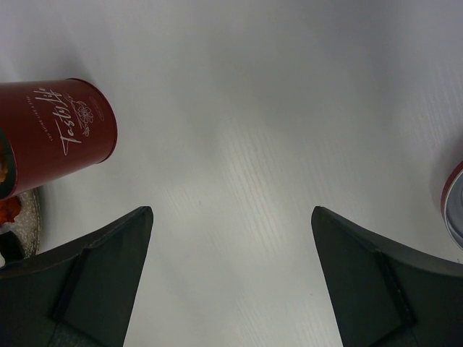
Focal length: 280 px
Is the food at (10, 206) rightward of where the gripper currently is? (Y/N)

N

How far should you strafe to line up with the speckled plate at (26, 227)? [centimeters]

26.8 cm to the left

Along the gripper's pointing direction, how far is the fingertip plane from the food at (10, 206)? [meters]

0.107 m

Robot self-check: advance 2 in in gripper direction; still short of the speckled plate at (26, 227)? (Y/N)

Y

